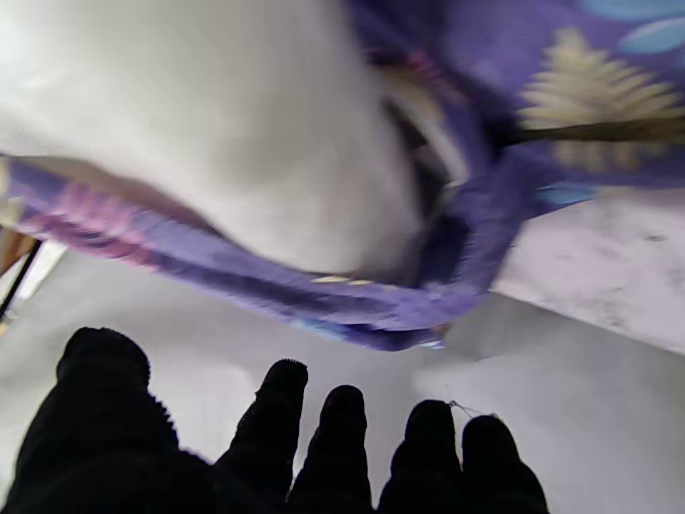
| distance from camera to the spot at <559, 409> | 54 cm. |
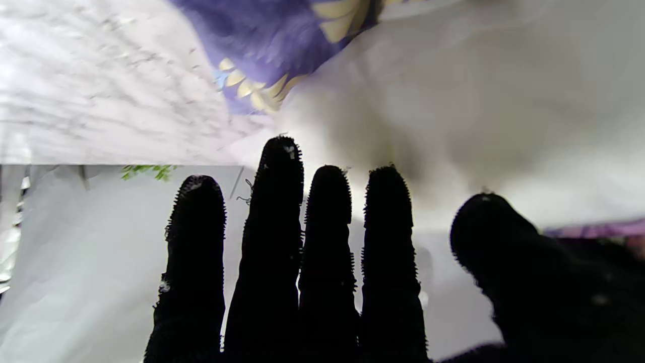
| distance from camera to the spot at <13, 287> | 53 cm. |
